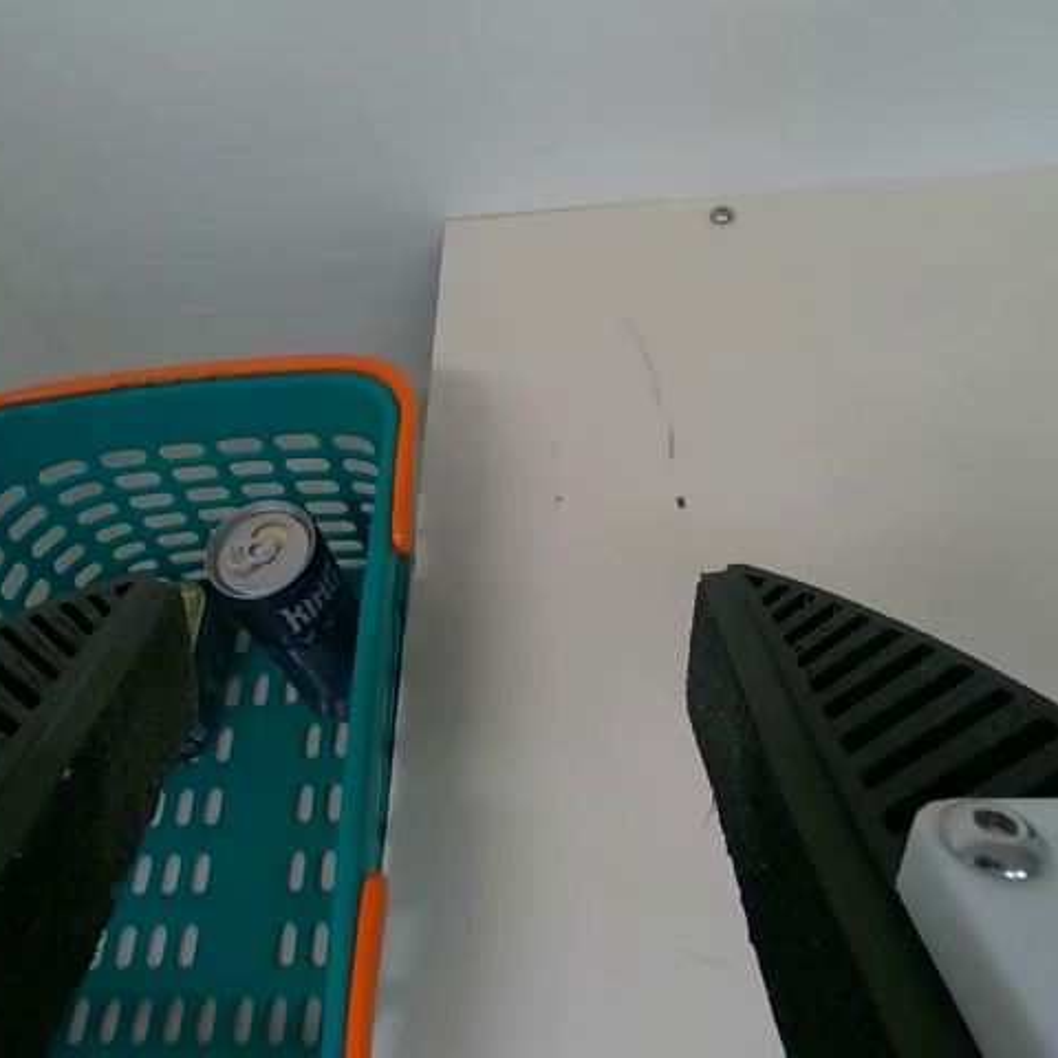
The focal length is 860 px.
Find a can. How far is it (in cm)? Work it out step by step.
Location: (270, 563)
Endpoints: (255, 641), (340, 573)
Span in pixels = √((340 − 255)² + (641 − 573)²) = 109 px
Physical span ≈ 5.4 cm
Depth = focal length × physical span / span in pixels = 860 × 5.4 / 109 = 42.6 cm
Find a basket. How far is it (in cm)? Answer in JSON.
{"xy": [20, 497], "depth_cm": 47.7}
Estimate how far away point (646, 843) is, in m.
0.328
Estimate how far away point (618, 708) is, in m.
0.358
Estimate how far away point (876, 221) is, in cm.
49.2
